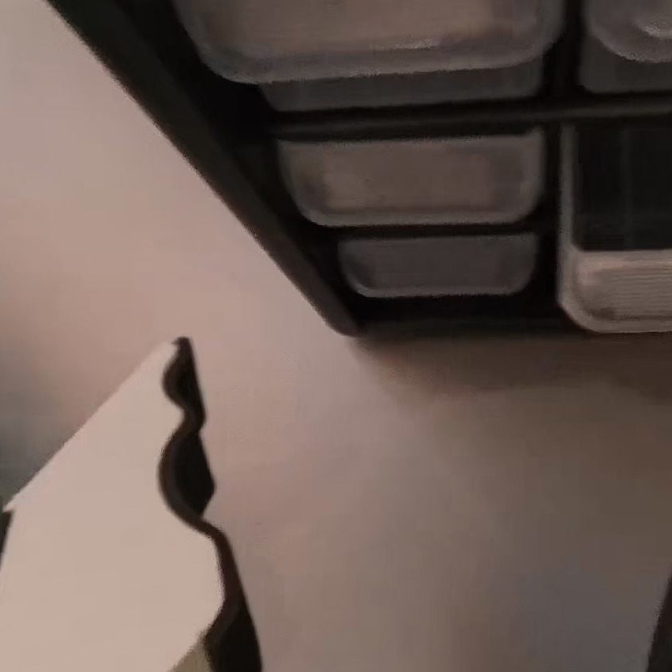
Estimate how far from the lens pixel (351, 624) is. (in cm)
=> Roughly 20.9 cm.
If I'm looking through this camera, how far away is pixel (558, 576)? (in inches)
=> Roughly 7.7 in.
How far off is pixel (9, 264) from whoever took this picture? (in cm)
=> Roughly 28.5 cm.
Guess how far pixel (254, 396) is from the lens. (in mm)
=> Roughly 243 mm.
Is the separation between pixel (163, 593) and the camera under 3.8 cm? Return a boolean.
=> False
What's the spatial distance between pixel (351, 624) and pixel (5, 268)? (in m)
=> Roughly 0.194 m.
